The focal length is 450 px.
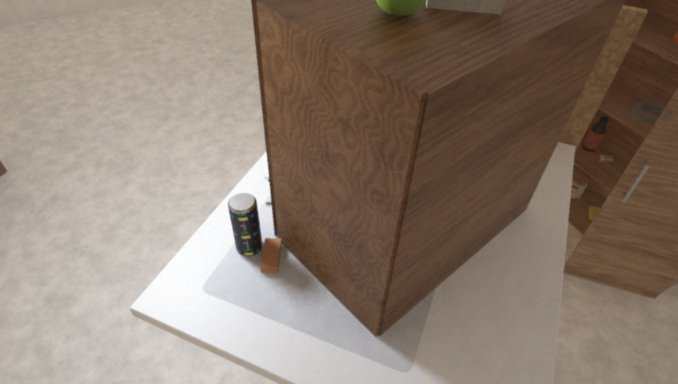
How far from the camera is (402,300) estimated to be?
0.767 m

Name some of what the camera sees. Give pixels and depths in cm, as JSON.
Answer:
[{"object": "can", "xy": [245, 223], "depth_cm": 83.4}, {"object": "block", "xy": [271, 255], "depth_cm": 88.6}]

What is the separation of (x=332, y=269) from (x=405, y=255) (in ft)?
0.604

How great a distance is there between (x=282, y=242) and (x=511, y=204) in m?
0.466

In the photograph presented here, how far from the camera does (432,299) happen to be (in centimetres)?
85.1

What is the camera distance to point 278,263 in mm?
888

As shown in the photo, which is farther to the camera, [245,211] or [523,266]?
[523,266]

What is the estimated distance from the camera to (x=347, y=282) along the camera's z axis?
77.7 centimetres

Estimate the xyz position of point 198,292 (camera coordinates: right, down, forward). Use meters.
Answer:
(-0.261, 0.186, 0.845)

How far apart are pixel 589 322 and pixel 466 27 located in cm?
144.0

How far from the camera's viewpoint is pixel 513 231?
979mm

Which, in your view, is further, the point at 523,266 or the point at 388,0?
the point at 523,266

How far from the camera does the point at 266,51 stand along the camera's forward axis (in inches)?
24.88

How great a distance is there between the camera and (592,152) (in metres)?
1.875

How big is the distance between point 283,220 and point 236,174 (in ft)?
4.213

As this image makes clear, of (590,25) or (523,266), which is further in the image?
(523,266)

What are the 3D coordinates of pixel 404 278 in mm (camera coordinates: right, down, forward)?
(102, 134, 708)

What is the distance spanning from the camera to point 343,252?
73.6cm
